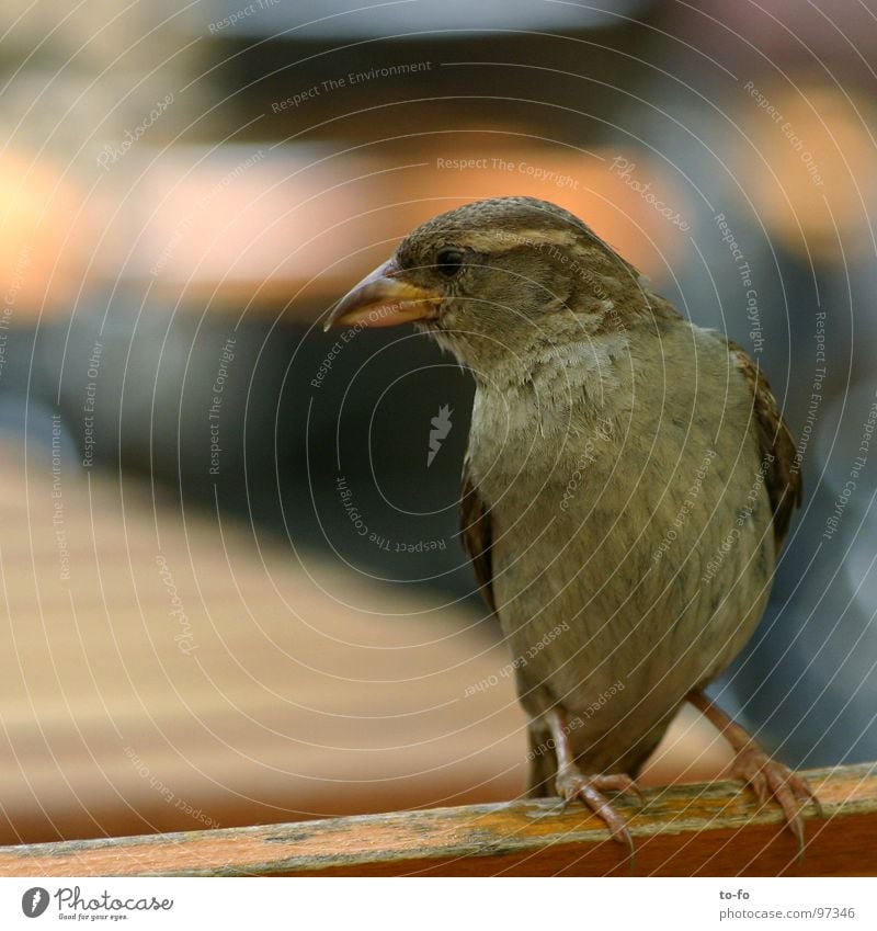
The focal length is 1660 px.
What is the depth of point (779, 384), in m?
0.279
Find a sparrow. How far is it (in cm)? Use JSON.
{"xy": [602, 487], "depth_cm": 26.0}
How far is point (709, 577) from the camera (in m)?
0.268
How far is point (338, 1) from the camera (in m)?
0.254
